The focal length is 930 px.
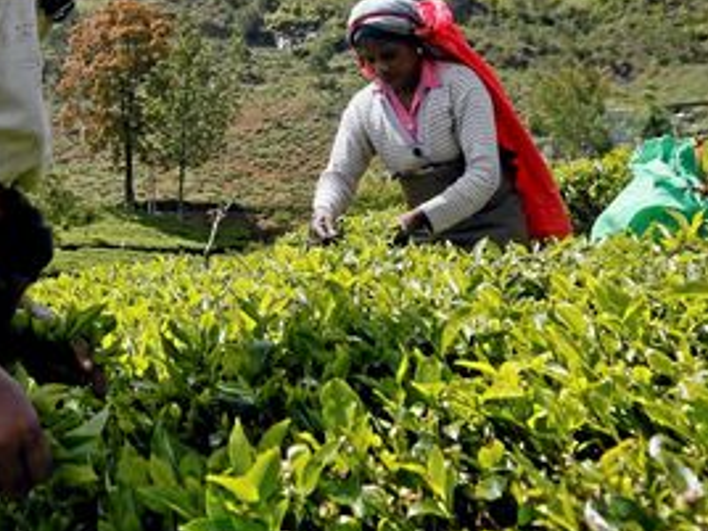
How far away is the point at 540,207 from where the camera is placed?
4.87 metres

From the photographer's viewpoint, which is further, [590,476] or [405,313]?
[405,313]

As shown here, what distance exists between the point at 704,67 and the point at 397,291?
65.1 m

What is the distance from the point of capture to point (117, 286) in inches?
158

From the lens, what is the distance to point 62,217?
29.8 m

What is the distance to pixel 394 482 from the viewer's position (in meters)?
1.48

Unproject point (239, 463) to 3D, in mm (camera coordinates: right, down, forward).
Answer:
(-178, 299, 1419)

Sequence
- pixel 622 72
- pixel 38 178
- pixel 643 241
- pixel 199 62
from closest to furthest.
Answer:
pixel 38 178, pixel 643 241, pixel 199 62, pixel 622 72

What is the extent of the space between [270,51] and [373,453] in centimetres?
6588

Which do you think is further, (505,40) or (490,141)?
(505,40)

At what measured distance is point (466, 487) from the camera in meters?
1.46

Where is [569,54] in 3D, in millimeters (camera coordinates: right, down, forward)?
(14144, -14336, 65308)

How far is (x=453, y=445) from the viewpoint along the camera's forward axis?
1600 mm

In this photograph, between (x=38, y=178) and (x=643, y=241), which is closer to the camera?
(x=38, y=178)

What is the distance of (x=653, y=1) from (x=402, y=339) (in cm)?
7533

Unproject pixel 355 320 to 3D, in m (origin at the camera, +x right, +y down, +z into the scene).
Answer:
(0.00, 0.12, 2.15)

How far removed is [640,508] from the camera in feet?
4.11

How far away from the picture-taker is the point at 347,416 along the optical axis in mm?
1585

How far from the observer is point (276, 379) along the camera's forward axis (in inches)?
73.7

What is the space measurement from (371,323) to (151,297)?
1445 mm

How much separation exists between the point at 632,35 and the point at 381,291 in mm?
69331

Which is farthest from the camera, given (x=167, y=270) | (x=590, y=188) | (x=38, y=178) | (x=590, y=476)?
(x=590, y=188)

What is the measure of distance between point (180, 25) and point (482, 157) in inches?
1410
